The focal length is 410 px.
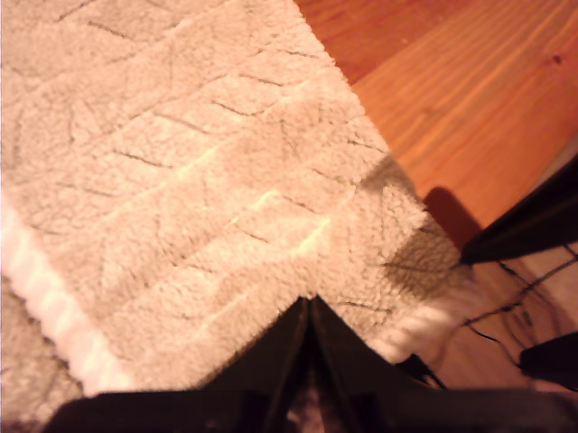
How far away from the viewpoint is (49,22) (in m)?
0.129

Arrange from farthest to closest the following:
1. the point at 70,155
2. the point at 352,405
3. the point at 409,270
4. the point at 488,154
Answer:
the point at 488,154, the point at 409,270, the point at 70,155, the point at 352,405

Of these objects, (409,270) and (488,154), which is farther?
(488,154)

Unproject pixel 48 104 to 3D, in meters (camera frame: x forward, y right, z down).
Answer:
(0.118, -0.072, -0.035)

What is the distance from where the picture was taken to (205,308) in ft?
0.392

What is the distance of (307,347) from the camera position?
0.393 ft

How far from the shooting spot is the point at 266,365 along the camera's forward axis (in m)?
0.089

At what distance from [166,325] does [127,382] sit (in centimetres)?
1.7

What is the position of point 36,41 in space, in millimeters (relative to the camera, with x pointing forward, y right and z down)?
(125, -80, -56)

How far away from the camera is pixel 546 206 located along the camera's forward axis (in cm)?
11.9

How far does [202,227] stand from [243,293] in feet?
0.077

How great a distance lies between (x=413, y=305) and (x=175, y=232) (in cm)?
8.3

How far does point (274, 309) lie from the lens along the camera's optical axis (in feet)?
0.416

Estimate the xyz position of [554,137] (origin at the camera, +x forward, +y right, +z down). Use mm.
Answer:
(205, 127, -43)

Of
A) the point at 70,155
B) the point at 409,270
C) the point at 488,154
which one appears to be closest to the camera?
the point at 70,155

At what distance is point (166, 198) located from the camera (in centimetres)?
12.3

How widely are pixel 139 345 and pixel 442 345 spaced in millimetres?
99

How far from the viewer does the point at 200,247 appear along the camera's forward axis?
0.402 ft

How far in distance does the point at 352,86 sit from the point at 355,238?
69 mm

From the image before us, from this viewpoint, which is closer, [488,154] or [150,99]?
[150,99]

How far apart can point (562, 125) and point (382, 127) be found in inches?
4.25

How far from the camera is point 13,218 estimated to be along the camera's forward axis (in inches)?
4.22

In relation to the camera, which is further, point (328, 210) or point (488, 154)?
point (488, 154)
